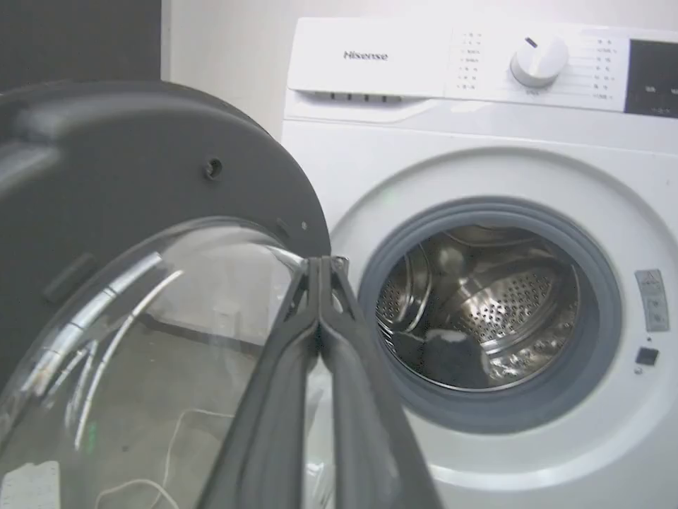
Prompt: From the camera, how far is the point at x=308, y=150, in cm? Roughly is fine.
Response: 46cm

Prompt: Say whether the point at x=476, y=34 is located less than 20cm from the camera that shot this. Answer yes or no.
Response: no

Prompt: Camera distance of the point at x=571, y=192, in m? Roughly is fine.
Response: 0.41m

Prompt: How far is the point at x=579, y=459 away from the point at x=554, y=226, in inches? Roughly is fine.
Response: 13in

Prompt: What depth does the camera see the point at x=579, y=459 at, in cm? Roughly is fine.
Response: 48cm

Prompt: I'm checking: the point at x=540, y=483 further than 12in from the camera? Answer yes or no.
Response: yes

